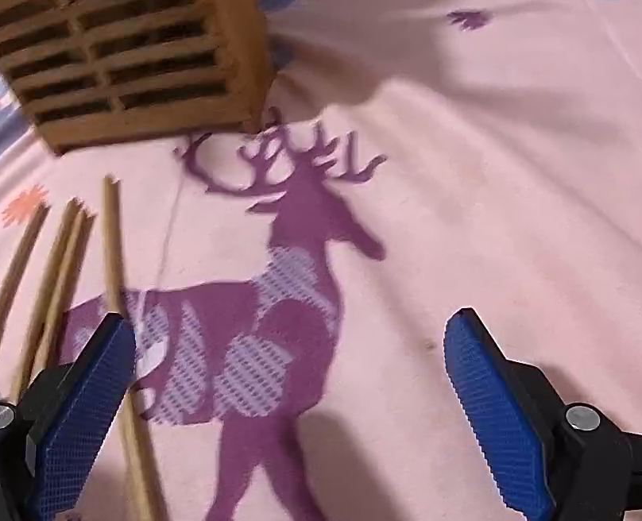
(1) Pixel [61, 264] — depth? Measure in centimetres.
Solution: 21.2 centimetres
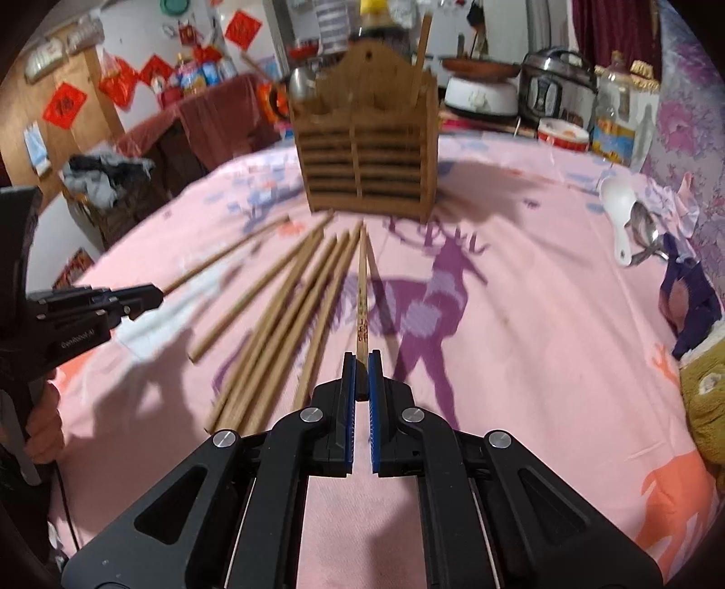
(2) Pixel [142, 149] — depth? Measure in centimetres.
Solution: 126.0 centimetres
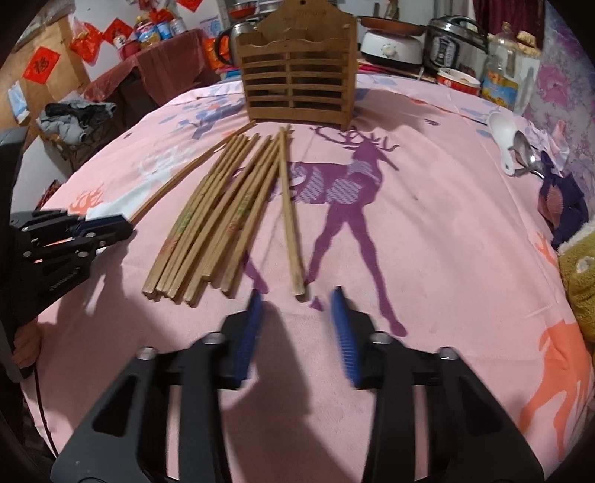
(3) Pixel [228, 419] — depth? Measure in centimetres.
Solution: 8.3 centimetres
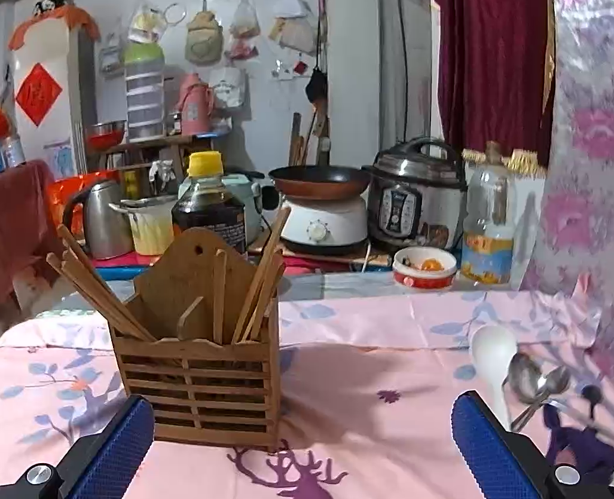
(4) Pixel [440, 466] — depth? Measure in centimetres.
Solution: 26.9 centimetres
